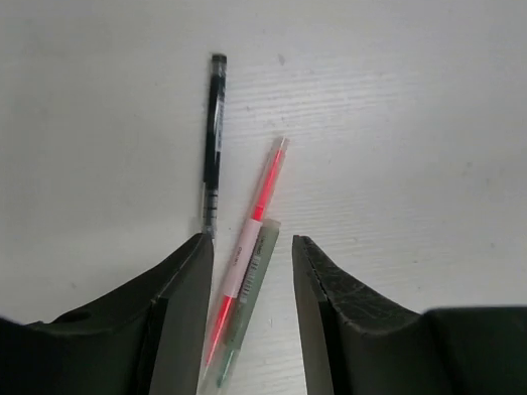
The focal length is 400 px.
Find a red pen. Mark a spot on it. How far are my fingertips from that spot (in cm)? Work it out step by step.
Where the fingertips would meet: at (250, 243), depth ≈ 14.9 cm
Red pen: at (246, 244), depth ≈ 23.7 cm
Ahead = object depth - fingertip depth = 23.7 - 14.9 = 8.8 cm
Right of the fingertips ≈ -0.6 cm
Down from the fingertips ≈ 1.0 cm
Straight-line distance = sqrt(ahead^2 + right^2 + down^2) = sqrt(8.8^2 + (-0.6)^2 + 1.0^2) = 8.9 cm
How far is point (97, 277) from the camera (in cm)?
23.0
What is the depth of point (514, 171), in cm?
27.1
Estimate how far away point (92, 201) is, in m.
0.23
